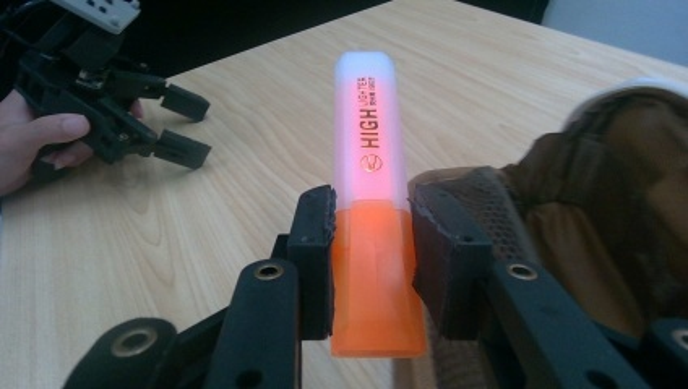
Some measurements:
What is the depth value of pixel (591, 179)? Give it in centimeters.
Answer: Roughly 19.4 cm from the viewpoint.
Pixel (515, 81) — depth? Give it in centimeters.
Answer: 36.0 cm or so.
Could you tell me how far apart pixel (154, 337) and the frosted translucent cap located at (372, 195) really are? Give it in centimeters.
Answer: Close to 6.4 cm.
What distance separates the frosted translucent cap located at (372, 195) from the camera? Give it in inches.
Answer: It's roughly 4.0 in from the lens.
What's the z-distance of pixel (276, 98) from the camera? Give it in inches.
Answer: Pixel (276, 98) sits about 14.9 in away.
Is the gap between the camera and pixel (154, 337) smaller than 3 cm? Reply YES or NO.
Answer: NO
